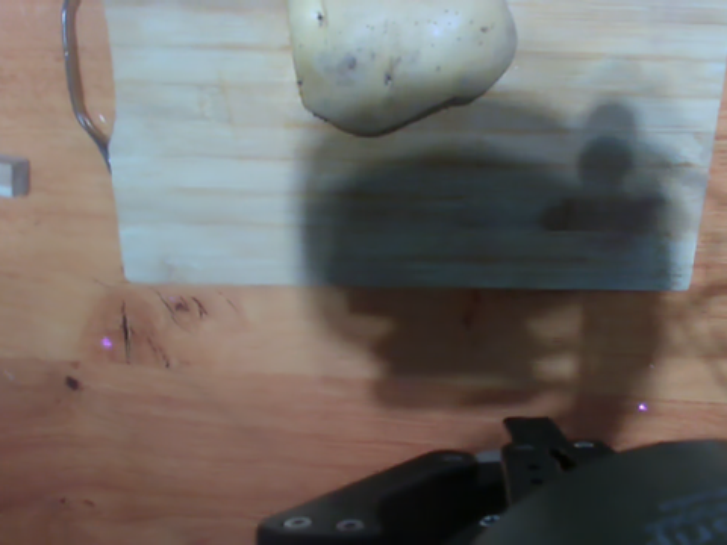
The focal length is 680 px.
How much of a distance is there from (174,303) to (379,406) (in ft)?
0.476

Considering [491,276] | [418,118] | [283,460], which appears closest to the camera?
[418,118]

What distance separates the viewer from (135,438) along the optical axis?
0.466 m

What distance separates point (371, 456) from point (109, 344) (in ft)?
0.602

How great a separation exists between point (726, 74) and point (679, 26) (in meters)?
0.047

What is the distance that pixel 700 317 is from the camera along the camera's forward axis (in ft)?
1.380

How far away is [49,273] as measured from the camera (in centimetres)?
42.9

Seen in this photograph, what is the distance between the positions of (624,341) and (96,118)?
13.50 inches

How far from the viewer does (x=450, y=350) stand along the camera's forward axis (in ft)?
1.427

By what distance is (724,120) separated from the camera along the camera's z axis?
382 mm

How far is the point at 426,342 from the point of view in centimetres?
43.4

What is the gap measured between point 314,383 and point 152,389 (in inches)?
4.09

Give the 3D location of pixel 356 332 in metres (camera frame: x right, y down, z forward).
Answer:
(-0.004, 0.038, 0.434)

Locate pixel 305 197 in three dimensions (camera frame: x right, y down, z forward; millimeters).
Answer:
(-33, -42, 391)

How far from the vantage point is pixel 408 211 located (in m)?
0.392

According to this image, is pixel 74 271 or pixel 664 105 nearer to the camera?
pixel 664 105

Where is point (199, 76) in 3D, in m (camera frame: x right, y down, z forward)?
(-0.086, -0.104, 0.371)

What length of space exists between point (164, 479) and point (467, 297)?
0.241 metres

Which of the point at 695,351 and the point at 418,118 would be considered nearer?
the point at 418,118

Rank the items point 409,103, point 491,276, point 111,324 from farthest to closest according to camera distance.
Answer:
point 111,324 → point 491,276 → point 409,103

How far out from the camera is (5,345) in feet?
1.466

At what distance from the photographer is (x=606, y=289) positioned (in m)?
0.416

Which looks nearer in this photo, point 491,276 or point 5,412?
point 491,276
